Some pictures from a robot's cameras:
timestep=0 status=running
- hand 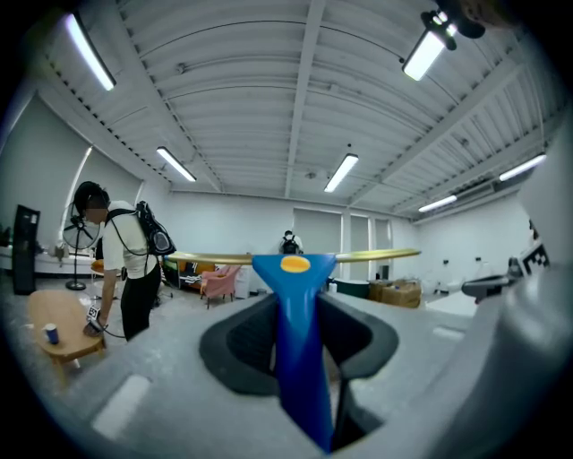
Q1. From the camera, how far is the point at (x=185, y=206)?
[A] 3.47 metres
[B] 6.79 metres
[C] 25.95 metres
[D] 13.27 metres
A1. A

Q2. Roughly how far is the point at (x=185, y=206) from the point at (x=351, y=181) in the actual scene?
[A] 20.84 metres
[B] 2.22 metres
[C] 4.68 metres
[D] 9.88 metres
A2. C

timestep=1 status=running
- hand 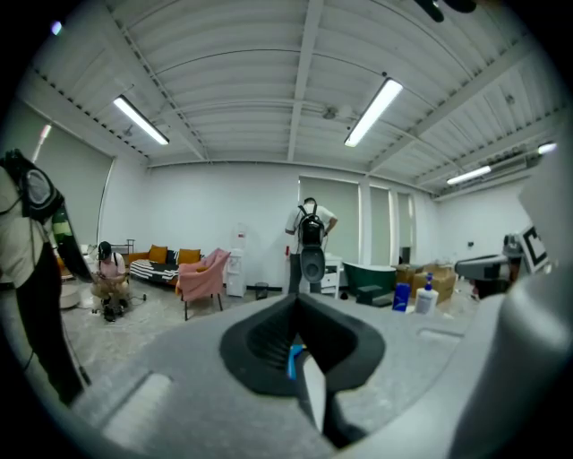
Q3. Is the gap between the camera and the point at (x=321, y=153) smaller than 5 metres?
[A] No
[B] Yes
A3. B

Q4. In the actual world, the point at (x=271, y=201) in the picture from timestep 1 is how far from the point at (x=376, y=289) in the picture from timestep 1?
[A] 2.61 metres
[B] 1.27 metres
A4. A

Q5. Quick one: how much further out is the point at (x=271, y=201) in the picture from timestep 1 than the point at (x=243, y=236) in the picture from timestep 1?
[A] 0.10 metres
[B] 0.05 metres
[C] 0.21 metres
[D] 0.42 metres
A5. D

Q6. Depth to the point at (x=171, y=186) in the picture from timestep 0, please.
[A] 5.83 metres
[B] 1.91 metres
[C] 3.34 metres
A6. C

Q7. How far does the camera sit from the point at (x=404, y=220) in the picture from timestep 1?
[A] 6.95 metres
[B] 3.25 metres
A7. B

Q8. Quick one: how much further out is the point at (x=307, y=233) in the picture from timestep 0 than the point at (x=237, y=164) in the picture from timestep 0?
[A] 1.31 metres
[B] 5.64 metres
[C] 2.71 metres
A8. A

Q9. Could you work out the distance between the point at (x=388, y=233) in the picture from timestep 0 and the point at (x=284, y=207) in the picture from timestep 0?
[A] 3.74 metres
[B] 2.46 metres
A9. A

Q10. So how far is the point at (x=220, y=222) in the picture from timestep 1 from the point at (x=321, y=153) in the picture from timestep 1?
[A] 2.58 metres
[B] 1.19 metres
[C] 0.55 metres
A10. A

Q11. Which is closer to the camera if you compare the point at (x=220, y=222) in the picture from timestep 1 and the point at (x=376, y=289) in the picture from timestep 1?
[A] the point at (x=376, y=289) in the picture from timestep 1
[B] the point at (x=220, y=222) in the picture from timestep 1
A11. A

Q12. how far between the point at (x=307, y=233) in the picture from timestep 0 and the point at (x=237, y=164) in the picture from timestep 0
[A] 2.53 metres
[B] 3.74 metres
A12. A

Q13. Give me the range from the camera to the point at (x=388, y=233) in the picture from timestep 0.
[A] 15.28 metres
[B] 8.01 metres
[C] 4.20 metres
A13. C

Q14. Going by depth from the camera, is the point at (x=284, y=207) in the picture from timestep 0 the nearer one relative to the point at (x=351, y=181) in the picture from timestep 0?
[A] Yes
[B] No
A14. B

